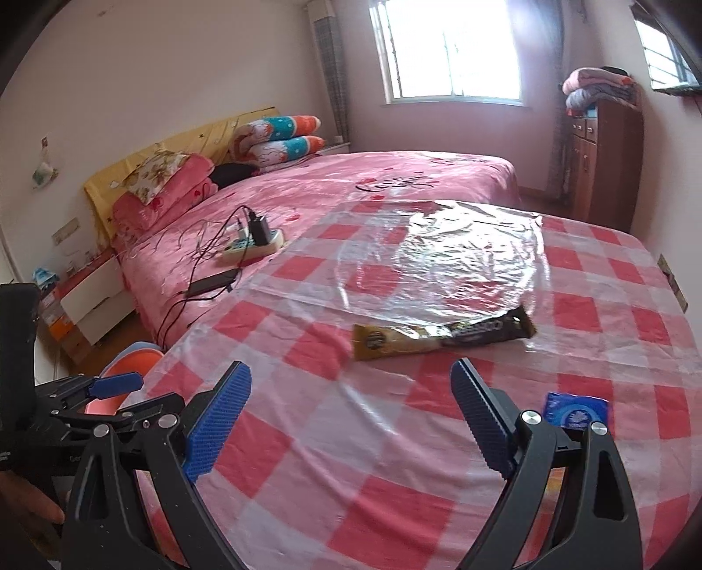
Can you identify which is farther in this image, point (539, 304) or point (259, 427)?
point (539, 304)

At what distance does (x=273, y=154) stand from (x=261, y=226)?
1523mm

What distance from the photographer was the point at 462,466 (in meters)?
0.13

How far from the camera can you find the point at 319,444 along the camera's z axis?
0.524 feet

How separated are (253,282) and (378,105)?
9.427 ft

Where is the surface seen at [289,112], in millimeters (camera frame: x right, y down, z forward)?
(-672, -1882, 2352)

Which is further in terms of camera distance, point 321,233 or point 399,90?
point 399,90

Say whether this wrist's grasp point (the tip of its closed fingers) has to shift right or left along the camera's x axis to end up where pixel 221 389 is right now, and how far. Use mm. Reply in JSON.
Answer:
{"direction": "left", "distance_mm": 50}

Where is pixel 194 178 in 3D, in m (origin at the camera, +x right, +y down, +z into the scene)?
(-0.997, -0.703, 1.381)

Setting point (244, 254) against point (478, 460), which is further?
point (244, 254)

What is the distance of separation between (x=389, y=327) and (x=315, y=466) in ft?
0.41

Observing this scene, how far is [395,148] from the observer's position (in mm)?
2592

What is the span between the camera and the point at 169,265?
2.406 feet

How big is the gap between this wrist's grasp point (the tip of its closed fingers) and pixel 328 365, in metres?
0.09

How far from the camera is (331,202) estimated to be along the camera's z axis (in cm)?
88.5

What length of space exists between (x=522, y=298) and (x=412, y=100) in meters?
2.78

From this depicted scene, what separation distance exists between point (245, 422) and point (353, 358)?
4.07 inches

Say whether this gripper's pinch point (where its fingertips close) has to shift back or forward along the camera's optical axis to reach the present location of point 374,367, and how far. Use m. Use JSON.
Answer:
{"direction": "forward", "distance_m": 0.079}

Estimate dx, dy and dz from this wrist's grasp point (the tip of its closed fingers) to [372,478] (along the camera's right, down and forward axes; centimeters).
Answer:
(1.0, 7.8, 0.6)

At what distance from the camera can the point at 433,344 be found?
0.20 meters

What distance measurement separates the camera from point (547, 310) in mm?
215

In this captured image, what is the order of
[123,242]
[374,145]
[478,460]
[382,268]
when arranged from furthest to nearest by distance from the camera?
1. [374,145]
2. [123,242]
3. [382,268]
4. [478,460]

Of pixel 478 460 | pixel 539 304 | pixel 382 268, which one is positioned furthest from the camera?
pixel 382 268

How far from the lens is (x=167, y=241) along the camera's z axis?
3.276 feet

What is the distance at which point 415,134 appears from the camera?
2.39m

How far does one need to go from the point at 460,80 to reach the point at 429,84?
0.33 metres

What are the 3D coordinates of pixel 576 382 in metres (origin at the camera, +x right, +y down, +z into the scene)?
(0.174, 0.072, 0.148)
